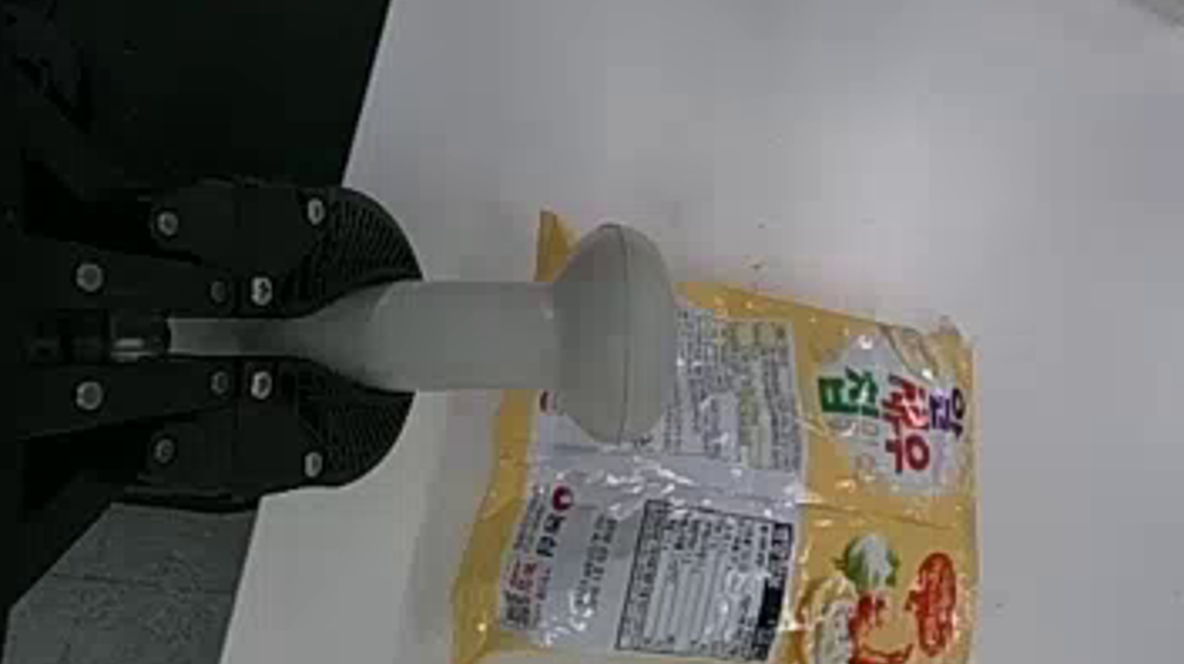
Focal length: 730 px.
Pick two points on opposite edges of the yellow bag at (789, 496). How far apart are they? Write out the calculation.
True size ≈ 21.5 cm
Opposite edges: (495, 471), (973, 513)
Size in pixels = √((973 − 495)² + (513 − 471)²) = 480 px
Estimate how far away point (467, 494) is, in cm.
31.3
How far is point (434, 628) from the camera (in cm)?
29.8
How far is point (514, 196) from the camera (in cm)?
35.1
